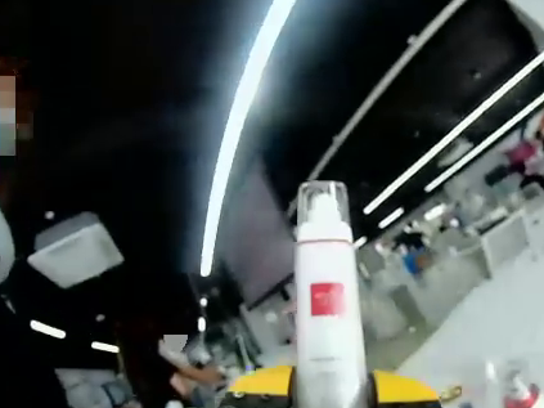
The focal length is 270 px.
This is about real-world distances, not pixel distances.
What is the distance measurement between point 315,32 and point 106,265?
10.428 ft

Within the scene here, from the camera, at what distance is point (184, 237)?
3810 millimetres

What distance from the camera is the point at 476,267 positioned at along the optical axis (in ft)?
6.787

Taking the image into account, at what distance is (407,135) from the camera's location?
12.834 feet

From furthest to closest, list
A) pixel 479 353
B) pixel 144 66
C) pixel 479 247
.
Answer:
pixel 479 247, pixel 144 66, pixel 479 353

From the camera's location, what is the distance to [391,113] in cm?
339.1

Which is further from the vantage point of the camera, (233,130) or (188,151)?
(188,151)

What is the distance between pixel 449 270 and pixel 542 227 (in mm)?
1140

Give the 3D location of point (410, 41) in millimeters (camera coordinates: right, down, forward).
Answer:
(1218, -1668, 2094)

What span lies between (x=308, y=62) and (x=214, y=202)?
5.694ft

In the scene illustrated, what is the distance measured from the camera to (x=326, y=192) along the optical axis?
0.476ft

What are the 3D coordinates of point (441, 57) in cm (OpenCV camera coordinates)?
(194.1, -195.8, 258.2)

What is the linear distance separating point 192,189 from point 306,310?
10.495ft

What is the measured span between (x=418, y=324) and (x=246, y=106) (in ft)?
11.268

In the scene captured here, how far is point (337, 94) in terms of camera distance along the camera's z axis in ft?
9.372

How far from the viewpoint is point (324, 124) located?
3.222m

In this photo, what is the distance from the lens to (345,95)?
2.900 meters

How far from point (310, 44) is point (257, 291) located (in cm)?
219.6

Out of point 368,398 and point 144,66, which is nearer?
point 368,398

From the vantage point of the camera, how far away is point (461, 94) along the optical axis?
3.241m

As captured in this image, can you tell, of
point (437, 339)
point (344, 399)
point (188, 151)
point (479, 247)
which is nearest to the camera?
point (344, 399)

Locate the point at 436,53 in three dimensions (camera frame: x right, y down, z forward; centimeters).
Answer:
(182.5, -194.9, 252.4)

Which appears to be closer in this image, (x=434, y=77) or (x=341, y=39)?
(x=341, y=39)
